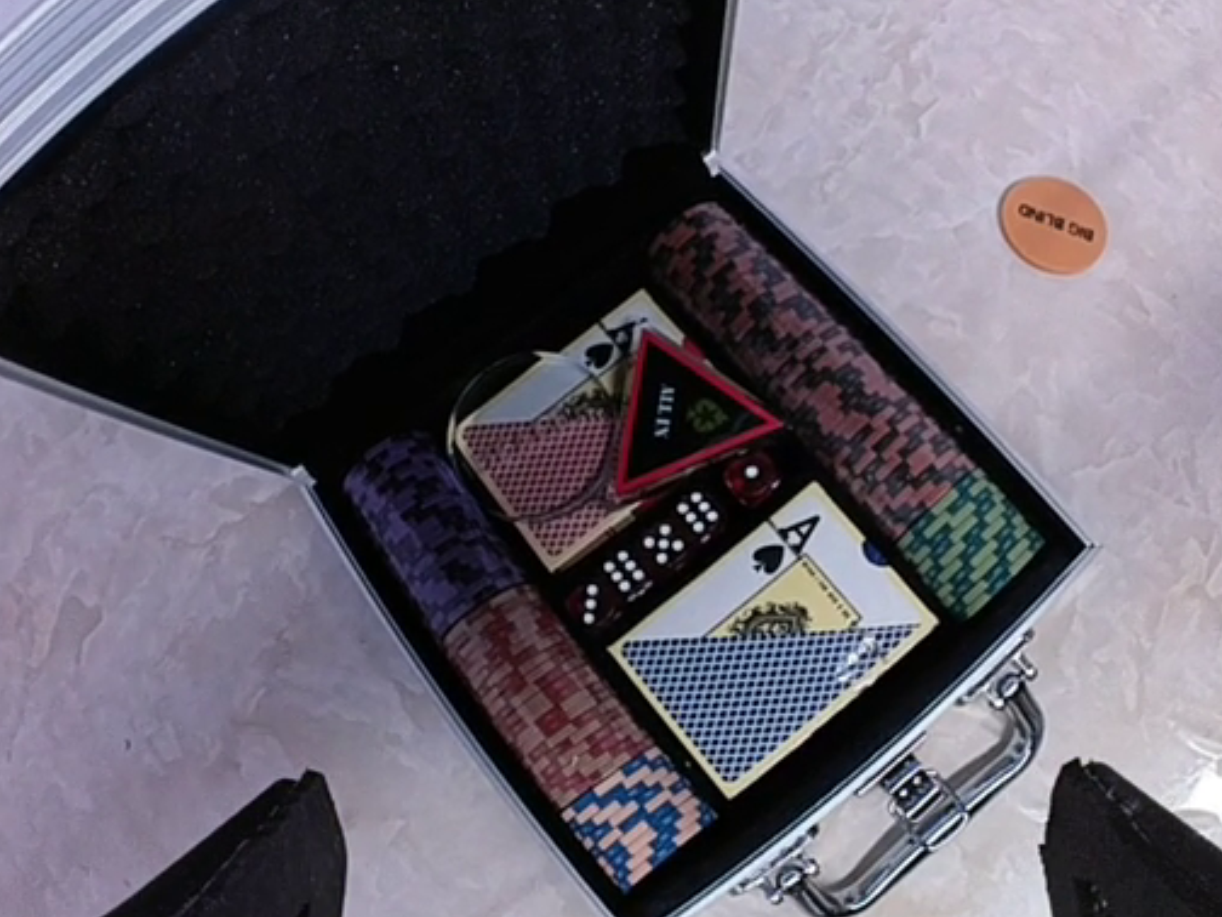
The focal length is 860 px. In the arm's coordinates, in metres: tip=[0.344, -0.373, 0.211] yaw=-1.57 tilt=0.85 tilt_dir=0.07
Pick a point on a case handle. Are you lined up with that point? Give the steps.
Case handle: pixel (932, 806)
Going straight down, the gripper lands at: (732, 775)
Error right in the image ≈ 0.067 m
Error up in the image ≈ -0.015 m
Image right, in the arm's axes = (cos(yaw), sin(yaw)) = (cos(-1.57), sin(-1.57)) = (0.001, -1.000)
Image up, in the arm's axes = (-sin(yaw), cos(yaw)) = (1.000, 0.001)
Move = error right * image right + error up * image up = 0.067 * (0.001, -1.000) + (-0.015) * (1.000, 0.001) = (-0.015, -0.067) m
Target = tip + move = (0.344, -0.373) + (-0.015, -0.067) = (0.329, -0.440) m
Length of the move = sqrt((-0.015)^2 + (-0.067)^2) = 0.069 m
Lined up (within 0.02 m)? 0.069 >= 0.02, so no
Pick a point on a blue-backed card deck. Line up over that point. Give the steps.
Blue-backed card deck: pixel (803, 617)
Going straight down, the gripper lands at: (732, 775)
Error right in the image ≈ 0.025 m
Error up in the image ≈ 0.051 m
Image right, in the arm's axes = (cos(yaw), sin(yaw)) = (cos(-1.57), sin(-1.57)) = (0.001, -1.000)
Image up, in the arm's axes = (-sin(yaw), cos(yaw)) = (1.000, 0.001)
Move = error right * image right + error up * image up = 0.025 * (0.001, -1.000) + 0.051 * (1.000, 0.001) = (0.051, -0.025) m
Target = tip + move = (0.344, -0.373) + (0.051, -0.025) = (0.395, -0.398) m
Length of the move = sqrt(0.051^2 + (-0.025)^2) = 0.057 m
Lined up before moving (within 0.02 m)? 0.057 >= 0.02, so no
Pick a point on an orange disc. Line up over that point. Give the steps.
Orange disc: pixel (1051, 221)
Going straight down, the gripper lands at: (732, 775)
Error right in the image ≈ 0.148 m
Error up in the image ≈ 0.213 m
Image right, in the arm's axes = (cos(yaw), sin(yaw)) = (cos(-1.57), sin(-1.57)) = (0.001, -1.000)
Image up, in the arm's axes = (-sin(yaw), cos(yaw)) = (1.000, 0.001)
Move = error right * image right + error up * image up = 0.148 * (0.001, -1.000) + 0.213 * (1.000, 0.001) = (0.213, -0.148) m
Target = tip + move = (0.344, -0.373) + (0.213, -0.148) = (0.557, -0.521) m
Length of the move = sqrt(0.213^2 + (-0.148)^2) = 0.259 m
Lined up before moving (within 0.02 m)? 0.259 >= 0.02, so no
